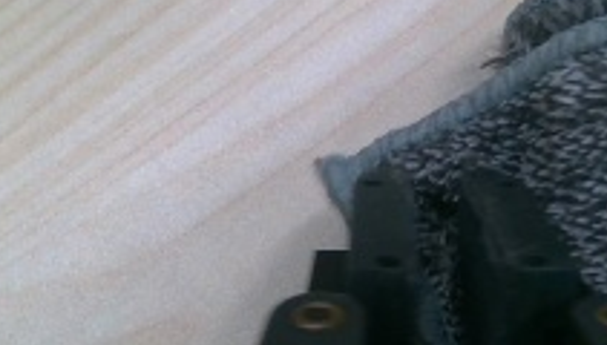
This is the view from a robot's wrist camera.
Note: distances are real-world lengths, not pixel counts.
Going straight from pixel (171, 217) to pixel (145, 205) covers 0.6 cm.
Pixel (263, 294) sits 11.4 cm from the camera.
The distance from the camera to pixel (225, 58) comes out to 13.3 cm.
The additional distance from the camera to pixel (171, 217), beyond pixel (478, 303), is 4.2 cm.
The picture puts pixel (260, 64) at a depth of 13.1 cm.
